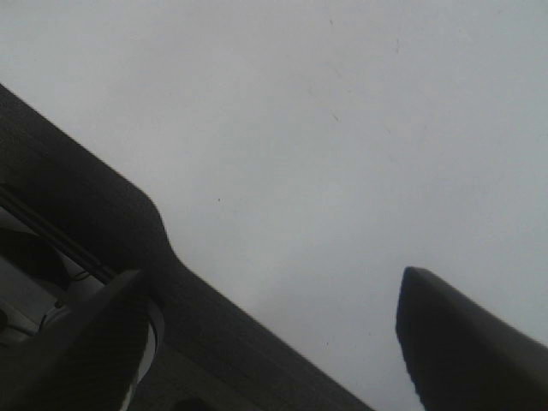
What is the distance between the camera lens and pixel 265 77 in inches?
13.28

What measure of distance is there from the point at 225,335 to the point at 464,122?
0.894m

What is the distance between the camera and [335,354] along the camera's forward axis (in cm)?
31.5

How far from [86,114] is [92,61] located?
0.040 meters

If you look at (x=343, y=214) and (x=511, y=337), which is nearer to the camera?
(x=511, y=337)

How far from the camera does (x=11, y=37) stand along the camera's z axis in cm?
31.7

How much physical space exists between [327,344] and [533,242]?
0.612 feet

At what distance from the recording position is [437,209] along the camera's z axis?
0.340m

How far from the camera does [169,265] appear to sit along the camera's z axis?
3.550 ft

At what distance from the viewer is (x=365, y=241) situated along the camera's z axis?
0.329m

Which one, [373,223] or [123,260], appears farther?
[123,260]

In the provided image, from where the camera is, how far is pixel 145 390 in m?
1.065

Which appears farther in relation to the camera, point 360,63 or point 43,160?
point 43,160

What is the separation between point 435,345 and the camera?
99mm

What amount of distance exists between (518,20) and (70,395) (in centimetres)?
42.9

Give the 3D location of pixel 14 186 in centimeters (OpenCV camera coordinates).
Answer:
(-62.9, -0.7, 104.6)

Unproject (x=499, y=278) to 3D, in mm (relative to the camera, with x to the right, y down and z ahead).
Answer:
(177, 70, 339)
